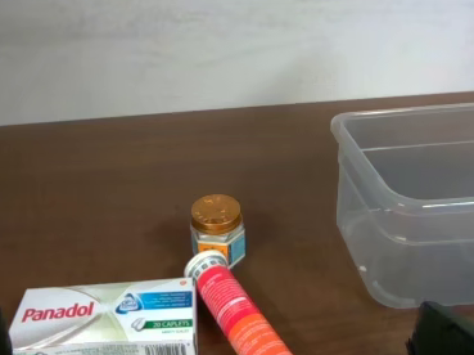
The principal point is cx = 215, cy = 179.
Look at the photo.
> What are the components, in inches, of the vector that starts at the fingertips and ends at the jar? Use camera axes x right, y down, z forward.
0.2, 0.0, 8.7
